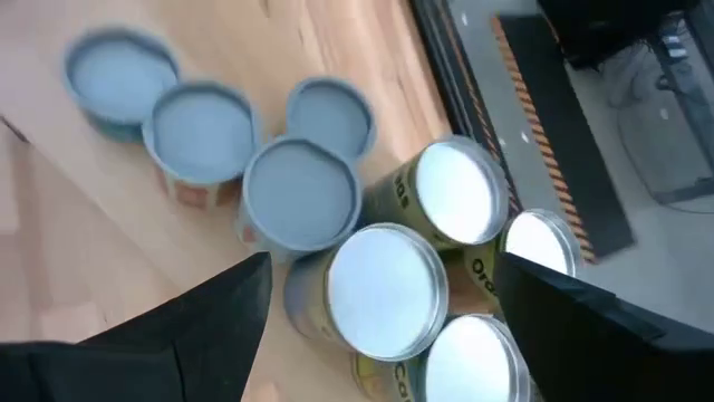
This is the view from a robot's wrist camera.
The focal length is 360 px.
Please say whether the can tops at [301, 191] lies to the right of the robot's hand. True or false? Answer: false
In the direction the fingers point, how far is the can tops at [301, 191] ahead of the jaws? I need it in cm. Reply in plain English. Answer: Looks like 9.3 cm.
